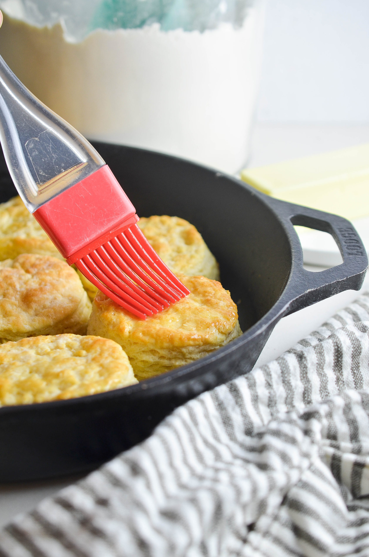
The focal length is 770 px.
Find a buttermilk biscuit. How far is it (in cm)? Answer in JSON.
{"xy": [170, 328], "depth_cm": 32.1}
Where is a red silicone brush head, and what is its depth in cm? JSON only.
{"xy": [133, 274], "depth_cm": 32.7}
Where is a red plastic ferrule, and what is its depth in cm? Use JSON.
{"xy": [87, 214], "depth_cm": 31.9}
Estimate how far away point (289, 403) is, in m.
0.30
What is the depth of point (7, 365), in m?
0.30
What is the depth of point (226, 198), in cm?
41.3
